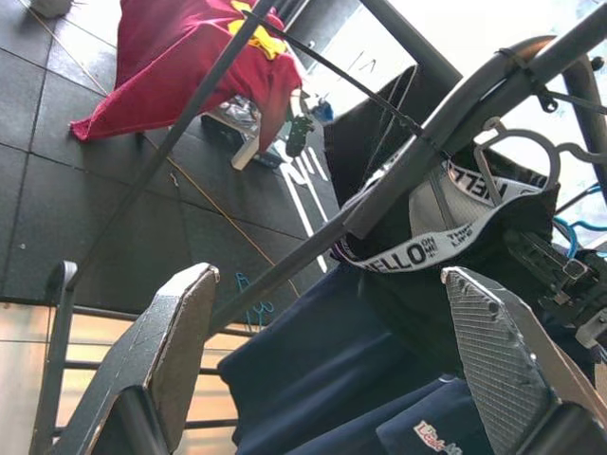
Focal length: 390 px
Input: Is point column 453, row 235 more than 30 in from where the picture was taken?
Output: No
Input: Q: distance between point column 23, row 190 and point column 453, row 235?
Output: ~1018 mm
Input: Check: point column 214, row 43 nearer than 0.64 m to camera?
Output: No
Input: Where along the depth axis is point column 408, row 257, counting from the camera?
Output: About 388 mm.
